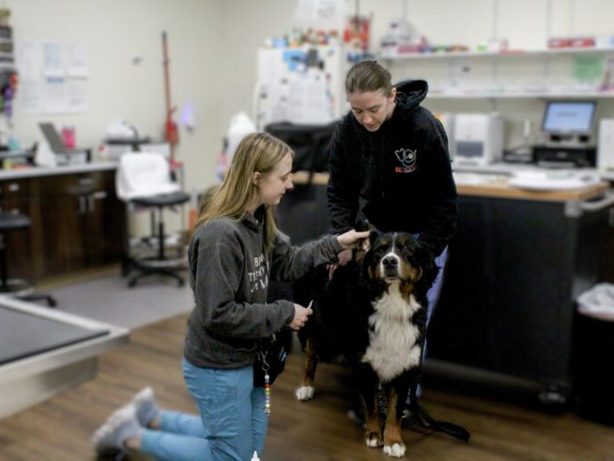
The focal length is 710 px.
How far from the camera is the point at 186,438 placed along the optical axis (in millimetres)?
2030

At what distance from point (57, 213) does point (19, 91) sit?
3.75 ft

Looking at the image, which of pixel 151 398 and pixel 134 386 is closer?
pixel 151 398

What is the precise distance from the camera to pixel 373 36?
7004 mm

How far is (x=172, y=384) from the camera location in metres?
3.86

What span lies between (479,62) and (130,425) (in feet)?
16.0

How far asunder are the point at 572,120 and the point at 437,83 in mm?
1354

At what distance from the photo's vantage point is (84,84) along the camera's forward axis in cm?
657

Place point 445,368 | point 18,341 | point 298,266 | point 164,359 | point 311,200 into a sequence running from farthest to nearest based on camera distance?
point 164,359, point 445,368, point 18,341, point 311,200, point 298,266

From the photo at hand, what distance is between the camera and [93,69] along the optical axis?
6650mm

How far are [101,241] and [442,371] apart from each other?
12.3ft

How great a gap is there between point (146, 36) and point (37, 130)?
1.64 meters

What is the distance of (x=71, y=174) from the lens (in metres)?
5.82

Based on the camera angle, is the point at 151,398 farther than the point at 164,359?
No

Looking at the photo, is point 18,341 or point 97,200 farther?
point 97,200

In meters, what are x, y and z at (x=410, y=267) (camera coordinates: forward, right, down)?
(0.85, 0.12, 0.04)

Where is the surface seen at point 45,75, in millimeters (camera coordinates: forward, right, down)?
(6195, -2313, -1371)

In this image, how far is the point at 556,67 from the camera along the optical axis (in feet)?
20.0

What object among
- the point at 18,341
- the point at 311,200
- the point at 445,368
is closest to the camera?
the point at 311,200

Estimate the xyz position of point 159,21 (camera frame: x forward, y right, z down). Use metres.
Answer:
(7.27, -1.52, -2.16)

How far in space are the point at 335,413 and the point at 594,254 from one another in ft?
8.34

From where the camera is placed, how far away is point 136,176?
19.7ft

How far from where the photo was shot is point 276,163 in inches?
34.8
